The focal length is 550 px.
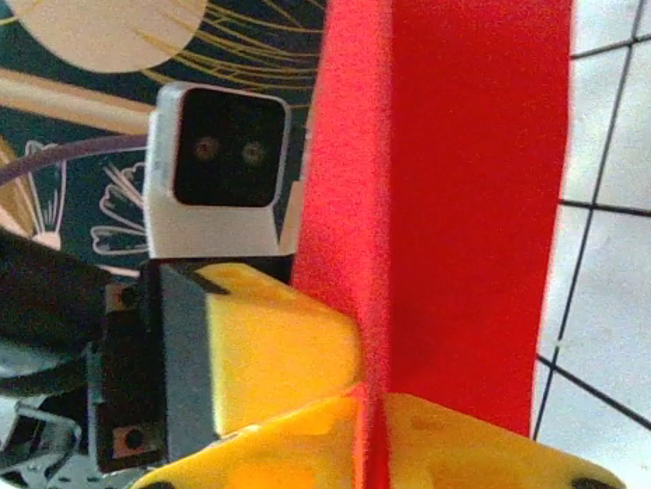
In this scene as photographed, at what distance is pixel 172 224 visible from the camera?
0.200 metres

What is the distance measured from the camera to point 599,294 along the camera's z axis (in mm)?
305

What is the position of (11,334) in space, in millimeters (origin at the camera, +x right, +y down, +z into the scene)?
(-123, 35, 226)

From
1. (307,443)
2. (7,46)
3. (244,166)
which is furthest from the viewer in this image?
(7,46)

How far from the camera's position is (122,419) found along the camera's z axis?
0.585 feet

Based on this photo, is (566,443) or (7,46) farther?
(7,46)

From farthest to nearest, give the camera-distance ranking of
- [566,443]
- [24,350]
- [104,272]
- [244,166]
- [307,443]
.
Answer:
1. [566,443]
2. [104,272]
3. [24,350]
4. [244,166]
5. [307,443]

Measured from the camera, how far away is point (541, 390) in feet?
1.120

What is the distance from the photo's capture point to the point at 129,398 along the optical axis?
17.9 centimetres

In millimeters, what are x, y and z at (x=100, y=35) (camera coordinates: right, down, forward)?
(-284, -264, 700)

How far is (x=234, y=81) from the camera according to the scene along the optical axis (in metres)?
0.734

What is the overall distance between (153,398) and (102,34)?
2.121 feet

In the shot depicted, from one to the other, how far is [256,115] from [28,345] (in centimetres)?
13.1

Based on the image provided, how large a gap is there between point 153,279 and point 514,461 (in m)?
0.136

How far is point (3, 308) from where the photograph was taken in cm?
22.4

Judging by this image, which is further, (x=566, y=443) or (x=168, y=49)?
(x=168, y=49)

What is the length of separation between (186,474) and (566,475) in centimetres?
4.5

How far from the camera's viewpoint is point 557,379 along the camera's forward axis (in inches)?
12.89

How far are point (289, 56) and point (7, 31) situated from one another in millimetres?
344

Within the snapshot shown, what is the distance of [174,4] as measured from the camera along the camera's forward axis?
70.9 centimetres

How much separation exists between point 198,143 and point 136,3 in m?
0.606

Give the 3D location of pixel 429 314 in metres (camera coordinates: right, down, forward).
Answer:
(0.023, 0.015, 0.120)

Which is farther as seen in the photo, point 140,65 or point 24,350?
point 140,65
